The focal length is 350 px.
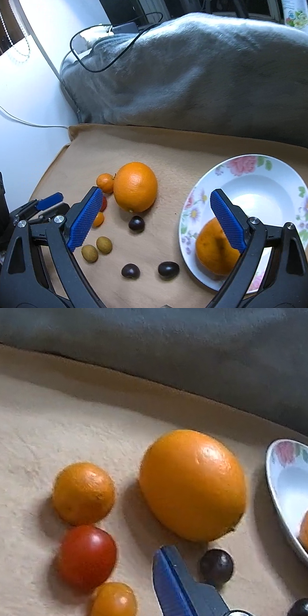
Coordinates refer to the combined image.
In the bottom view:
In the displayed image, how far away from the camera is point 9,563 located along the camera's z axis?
0.159 meters

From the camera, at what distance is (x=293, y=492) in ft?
1.087

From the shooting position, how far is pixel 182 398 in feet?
1.063

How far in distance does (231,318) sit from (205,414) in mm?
97

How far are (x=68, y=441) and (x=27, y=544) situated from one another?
8.7 cm

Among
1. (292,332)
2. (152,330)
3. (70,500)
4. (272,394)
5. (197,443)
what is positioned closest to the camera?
(70,500)

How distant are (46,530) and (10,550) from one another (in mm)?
26

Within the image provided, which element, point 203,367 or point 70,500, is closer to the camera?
point 70,500

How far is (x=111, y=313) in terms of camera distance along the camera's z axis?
0.249 m

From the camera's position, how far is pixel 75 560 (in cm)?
16.2

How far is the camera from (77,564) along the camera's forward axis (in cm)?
16.2

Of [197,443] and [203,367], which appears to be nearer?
[197,443]

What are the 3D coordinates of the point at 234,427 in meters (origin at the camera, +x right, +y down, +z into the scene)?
(0.083, -0.034, 0.349)

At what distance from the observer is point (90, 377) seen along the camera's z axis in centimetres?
29.0

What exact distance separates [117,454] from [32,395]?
0.079 meters

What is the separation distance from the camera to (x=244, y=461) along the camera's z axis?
33.0 centimetres

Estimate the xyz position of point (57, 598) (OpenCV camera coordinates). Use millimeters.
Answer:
(-46, 69, 160)

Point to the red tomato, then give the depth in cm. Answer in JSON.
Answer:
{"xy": [86, 556], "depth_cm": 16.3}

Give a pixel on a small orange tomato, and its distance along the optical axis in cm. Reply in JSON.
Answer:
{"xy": [114, 607], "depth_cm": 15.6}
